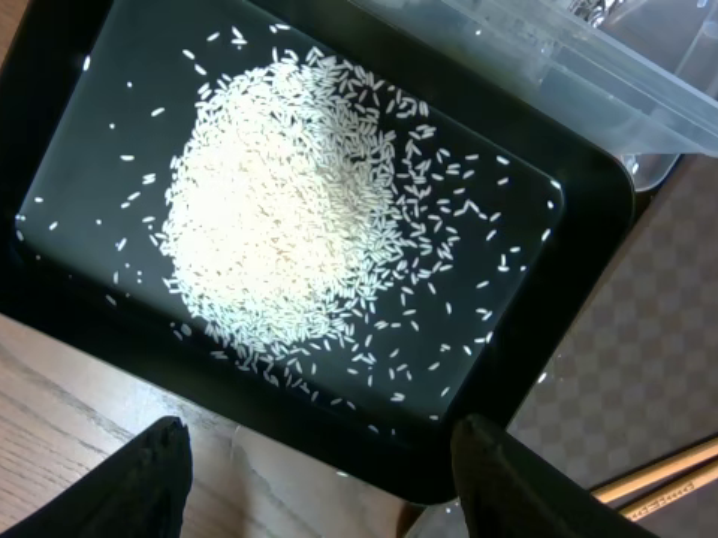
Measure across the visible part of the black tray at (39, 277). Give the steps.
True size ≈ 27.8 cm
Edge pixels: (0, 77), (559, 335)
Size in the image = √((559 - 0)² + (335 - 77)²) = 616 px
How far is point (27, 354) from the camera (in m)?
0.259
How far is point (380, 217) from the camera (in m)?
0.253
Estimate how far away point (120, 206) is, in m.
0.246
